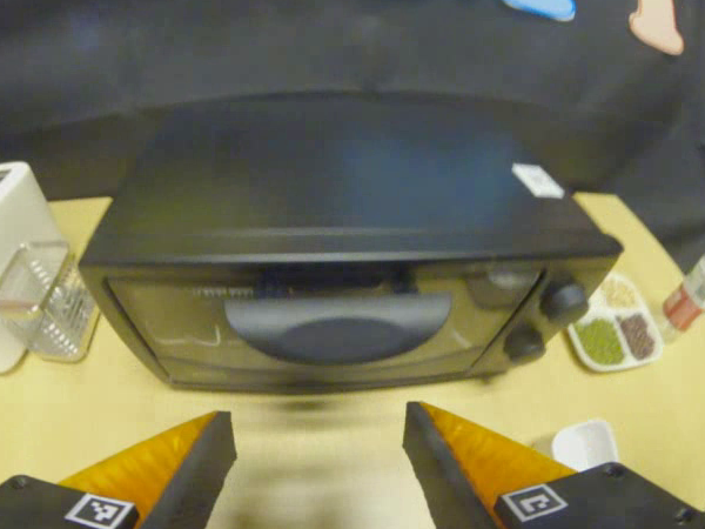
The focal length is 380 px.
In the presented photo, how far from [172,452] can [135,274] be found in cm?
11.2

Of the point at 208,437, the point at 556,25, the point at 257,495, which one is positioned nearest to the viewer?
the point at 208,437

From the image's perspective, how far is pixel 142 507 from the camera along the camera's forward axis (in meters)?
0.071

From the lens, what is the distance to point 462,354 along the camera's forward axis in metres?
0.290

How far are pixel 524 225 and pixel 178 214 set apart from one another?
218 millimetres

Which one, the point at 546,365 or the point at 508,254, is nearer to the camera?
the point at 508,254

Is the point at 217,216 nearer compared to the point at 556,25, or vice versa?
the point at 217,216

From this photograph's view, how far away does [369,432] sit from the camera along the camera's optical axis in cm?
30.8

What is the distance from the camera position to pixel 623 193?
2.289ft

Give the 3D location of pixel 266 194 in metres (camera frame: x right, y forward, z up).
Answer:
(-0.054, 0.228, 0.050)

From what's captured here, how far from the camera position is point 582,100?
0.531 metres

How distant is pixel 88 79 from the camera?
1.199ft

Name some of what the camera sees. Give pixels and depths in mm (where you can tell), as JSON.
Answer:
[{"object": "white tray", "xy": [585, 443]}, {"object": "clear container", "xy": [47, 302]}, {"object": "desk", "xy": [24, 408], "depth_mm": 250}, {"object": "electric oven", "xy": [353, 290], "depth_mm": 202}]

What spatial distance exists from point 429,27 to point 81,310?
0.603 m

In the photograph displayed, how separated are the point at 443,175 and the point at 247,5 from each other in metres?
0.370

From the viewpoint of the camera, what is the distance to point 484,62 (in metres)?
0.471

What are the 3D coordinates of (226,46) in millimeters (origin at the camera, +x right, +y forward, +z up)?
(-156, 394, 325)

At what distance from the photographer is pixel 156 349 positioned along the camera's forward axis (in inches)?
9.51
